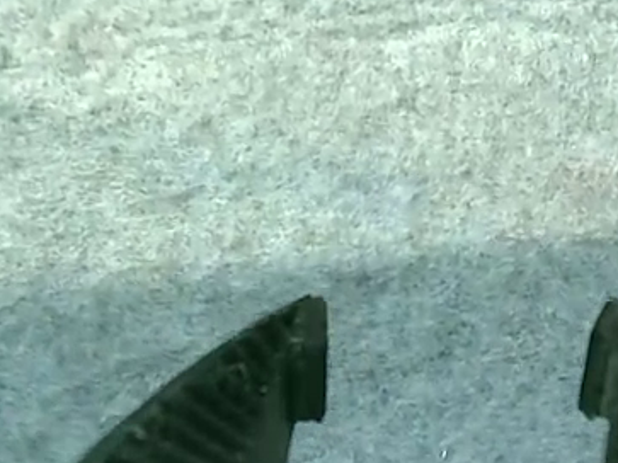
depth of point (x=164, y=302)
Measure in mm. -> 219 mm
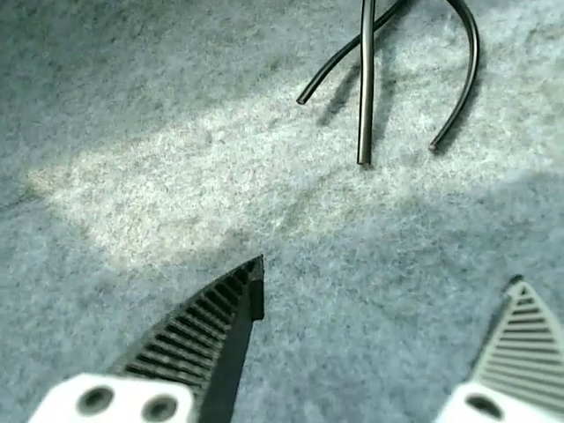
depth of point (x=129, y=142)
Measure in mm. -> 188 mm
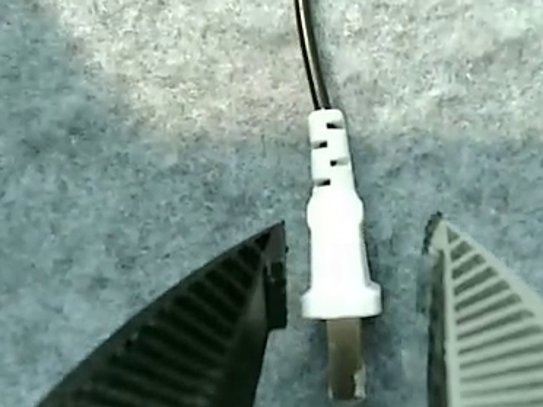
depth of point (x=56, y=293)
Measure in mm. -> 144 mm
